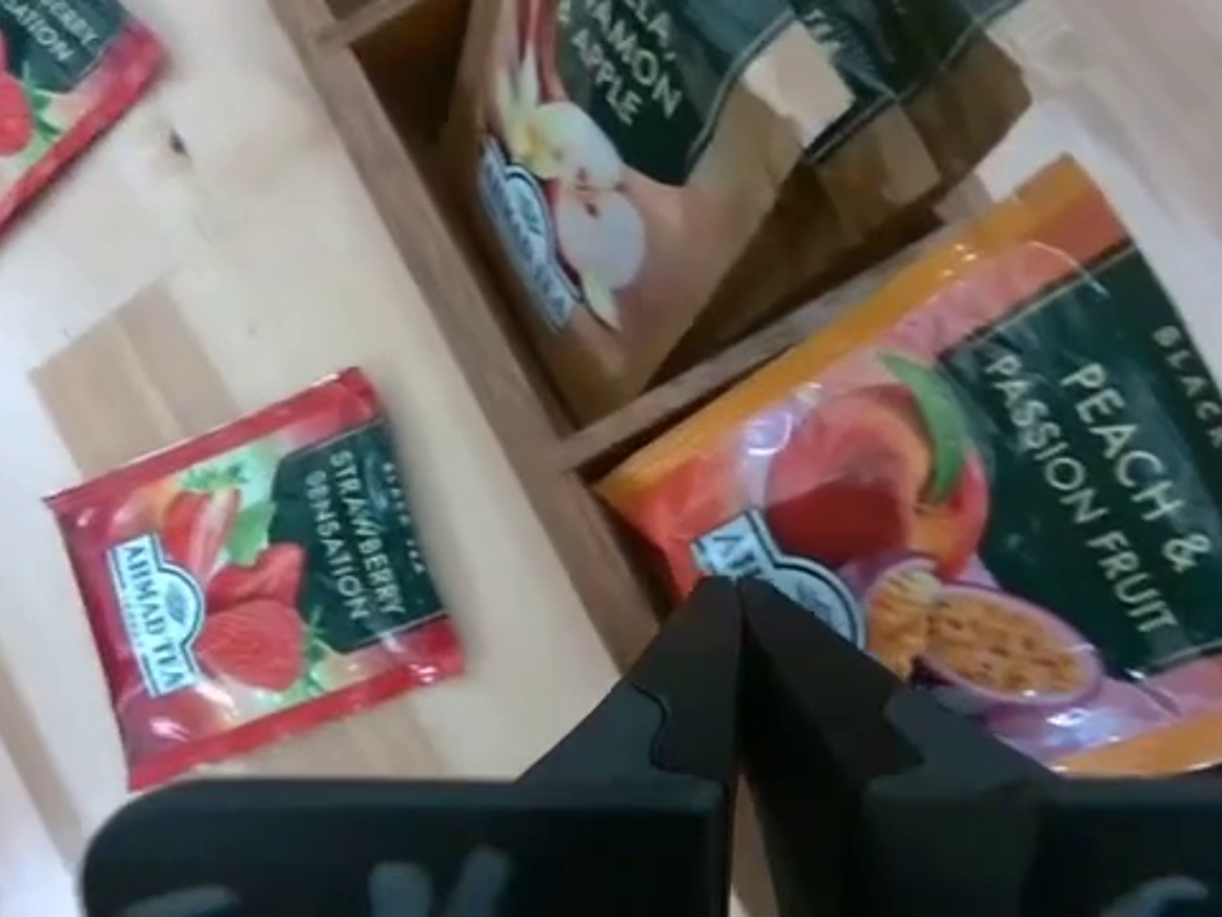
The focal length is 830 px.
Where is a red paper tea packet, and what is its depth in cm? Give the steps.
Location: (263, 607)
Edge pixels: (95, 633), (411, 519)
Size in pixels = sqrt((411 - 95)**2 + (633 - 519)**2) = 336 px
Real size ~ 7.0 cm
Distance from the camera = focal length * real size / size in pixels = 830 * 7.0 / 336 = 17.3 cm
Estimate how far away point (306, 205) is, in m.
0.18
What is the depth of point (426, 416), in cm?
16.9
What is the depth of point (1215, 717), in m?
0.10
